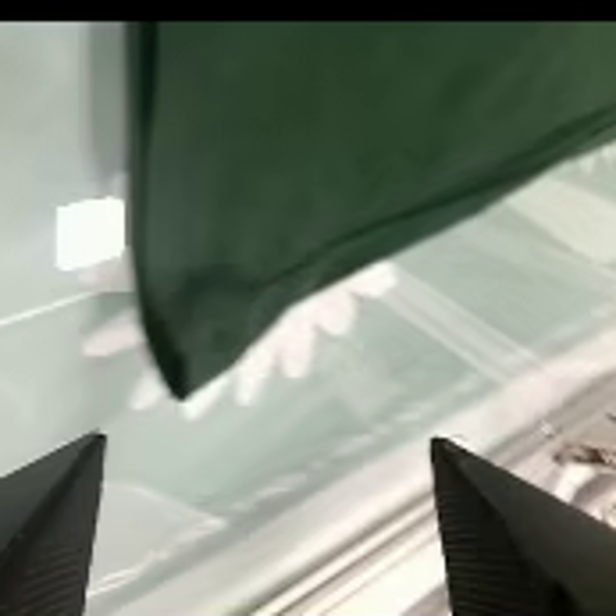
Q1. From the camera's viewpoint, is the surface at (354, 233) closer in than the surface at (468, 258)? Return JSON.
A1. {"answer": true}

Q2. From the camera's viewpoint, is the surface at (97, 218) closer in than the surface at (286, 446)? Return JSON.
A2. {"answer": true}

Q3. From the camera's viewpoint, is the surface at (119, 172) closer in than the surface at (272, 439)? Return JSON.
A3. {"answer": true}

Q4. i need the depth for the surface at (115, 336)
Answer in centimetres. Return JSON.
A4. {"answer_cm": 21.4}

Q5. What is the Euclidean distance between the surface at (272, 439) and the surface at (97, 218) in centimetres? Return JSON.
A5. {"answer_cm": 12.4}

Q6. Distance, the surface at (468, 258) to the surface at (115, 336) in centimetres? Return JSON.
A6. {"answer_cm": 15.2}

